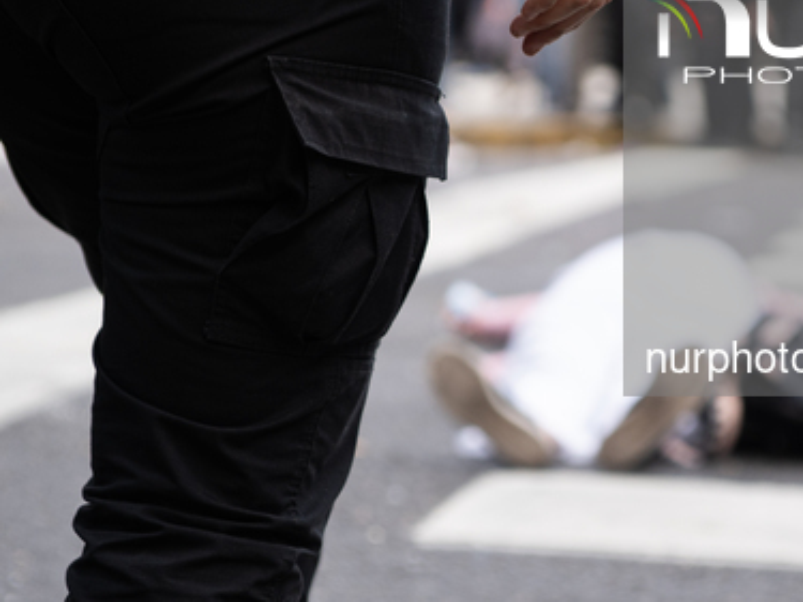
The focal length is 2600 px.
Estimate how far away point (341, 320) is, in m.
2.709
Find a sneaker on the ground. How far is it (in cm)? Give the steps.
Location: (487, 408)
Edge pixels: (431, 352), (544, 465)
Apparent size = sqrt((544 - 431)^2 + (465 - 352)^2) = 160 px
Real size: about 26.6 cm
Depth = focal length * real size / apparent size = 2600 * 26.6 / 160 = 432.2 cm
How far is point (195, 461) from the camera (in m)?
2.685
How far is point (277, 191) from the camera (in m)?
2.679
